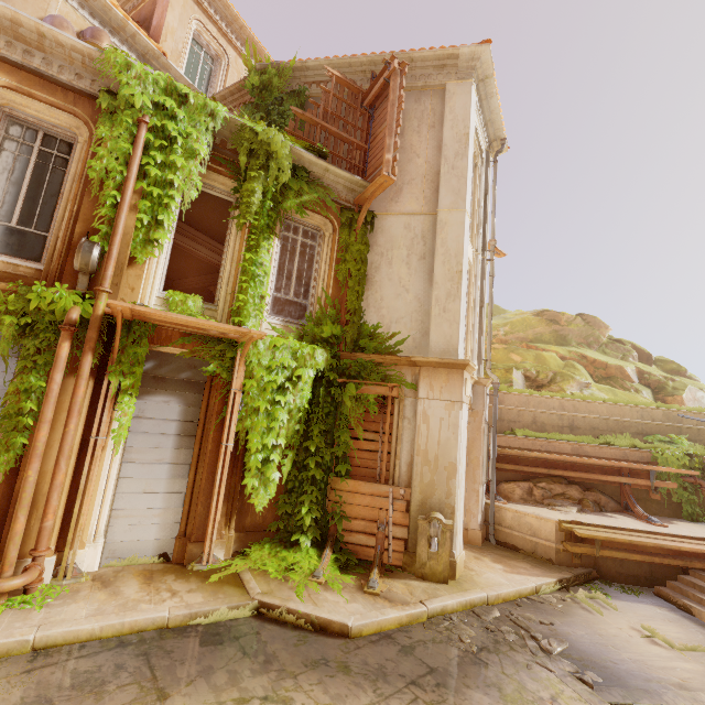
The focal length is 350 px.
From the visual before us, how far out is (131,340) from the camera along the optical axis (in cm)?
635

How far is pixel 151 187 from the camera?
21.9 ft

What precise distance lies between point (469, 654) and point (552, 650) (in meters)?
1.40

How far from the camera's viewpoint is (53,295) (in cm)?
573

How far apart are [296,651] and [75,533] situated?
4.15m

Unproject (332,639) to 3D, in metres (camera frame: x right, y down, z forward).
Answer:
(-0.30, 4.19, 5.14)

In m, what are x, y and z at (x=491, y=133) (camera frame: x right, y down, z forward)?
(4.60, -7.23, 11.65)

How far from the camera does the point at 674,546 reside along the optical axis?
7.73 m

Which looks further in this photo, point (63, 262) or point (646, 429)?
point (646, 429)

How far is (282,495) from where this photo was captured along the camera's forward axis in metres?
7.90

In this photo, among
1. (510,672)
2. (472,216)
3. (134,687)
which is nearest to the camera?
(134,687)

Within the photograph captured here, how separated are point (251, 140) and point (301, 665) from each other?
9.30 meters

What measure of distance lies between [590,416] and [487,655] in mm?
10314

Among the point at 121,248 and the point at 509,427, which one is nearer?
the point at 121,248

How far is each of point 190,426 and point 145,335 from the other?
2000 mm

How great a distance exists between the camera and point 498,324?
25625mm

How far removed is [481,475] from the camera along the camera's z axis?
9.85 m

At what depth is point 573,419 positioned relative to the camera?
12828 mm

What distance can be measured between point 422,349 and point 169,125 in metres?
6.94

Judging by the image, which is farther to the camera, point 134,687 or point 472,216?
point 472,216

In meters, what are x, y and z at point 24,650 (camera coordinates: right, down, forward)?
(-3.95, 3.60, 4.25)

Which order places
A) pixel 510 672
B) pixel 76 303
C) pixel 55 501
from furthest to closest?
pixel 76 303 > pixel 55 501 > pixel 510 672

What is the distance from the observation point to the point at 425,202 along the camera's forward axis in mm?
9250
